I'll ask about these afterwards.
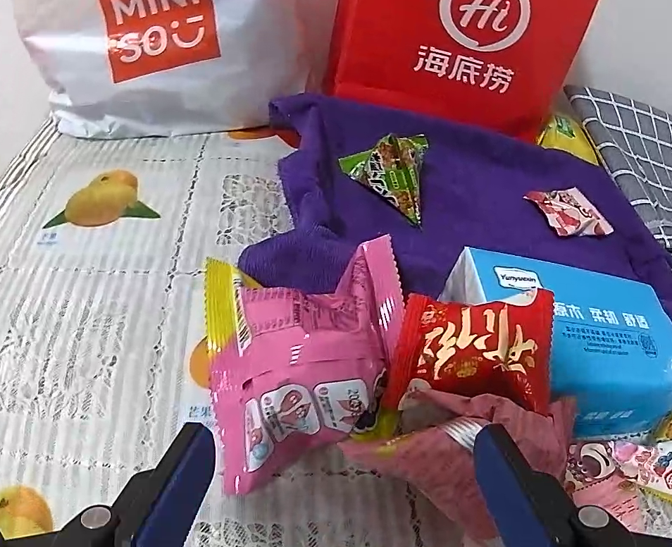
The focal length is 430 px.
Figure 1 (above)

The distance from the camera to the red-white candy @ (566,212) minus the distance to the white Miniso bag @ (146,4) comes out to 9.4cm.
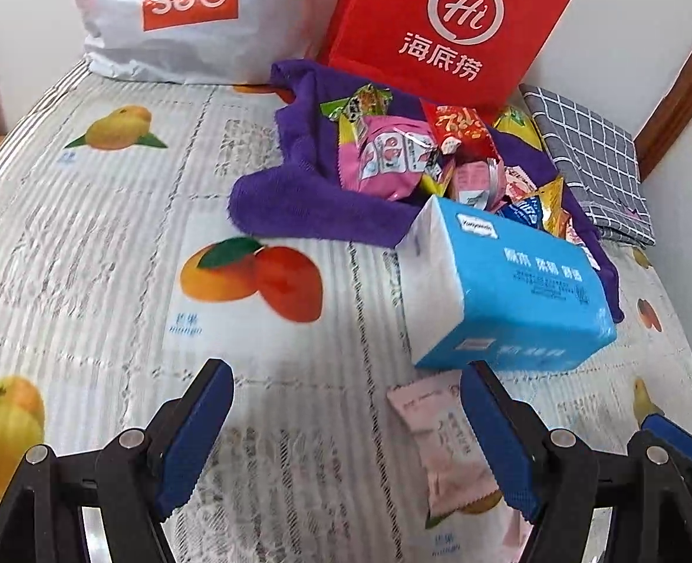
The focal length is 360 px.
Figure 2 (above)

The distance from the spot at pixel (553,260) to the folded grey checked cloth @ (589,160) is 39.1cm.
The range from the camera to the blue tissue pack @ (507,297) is 17.9cm.
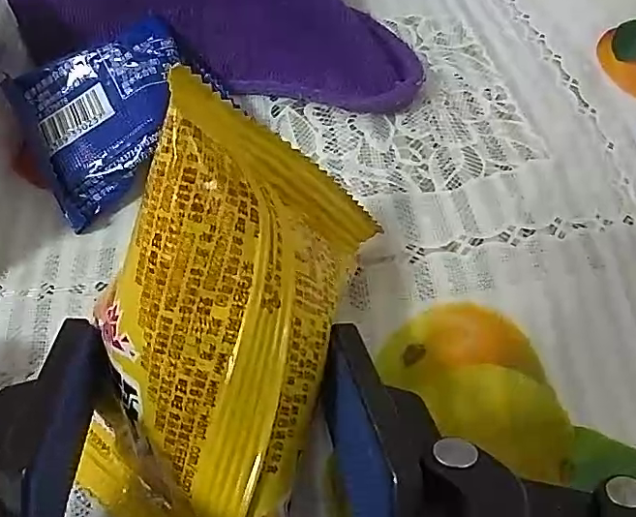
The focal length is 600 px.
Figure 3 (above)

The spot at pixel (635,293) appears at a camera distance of 13.9cm.
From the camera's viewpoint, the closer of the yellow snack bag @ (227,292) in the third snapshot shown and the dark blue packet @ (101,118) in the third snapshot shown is the yellow snack bag.
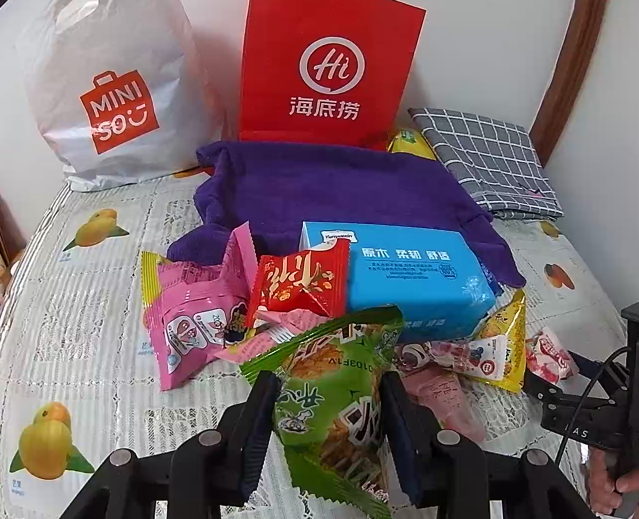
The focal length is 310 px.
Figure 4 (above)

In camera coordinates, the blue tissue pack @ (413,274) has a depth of 22.1cm.
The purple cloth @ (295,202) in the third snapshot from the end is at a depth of 20.9cm.
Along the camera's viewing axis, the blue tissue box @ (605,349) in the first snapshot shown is 18.8cm out.
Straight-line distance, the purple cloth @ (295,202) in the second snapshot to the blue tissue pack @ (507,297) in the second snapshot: 13.1cm.
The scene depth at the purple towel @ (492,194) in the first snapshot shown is 37.4cm.
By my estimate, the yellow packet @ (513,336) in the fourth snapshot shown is 21.9cm from the camera.
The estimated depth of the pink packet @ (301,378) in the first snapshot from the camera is 15.8cm.
